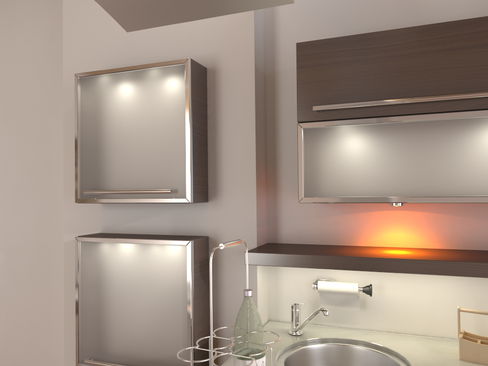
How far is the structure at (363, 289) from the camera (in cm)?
176.4
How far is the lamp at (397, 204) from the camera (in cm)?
160.3
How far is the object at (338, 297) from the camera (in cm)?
174.5
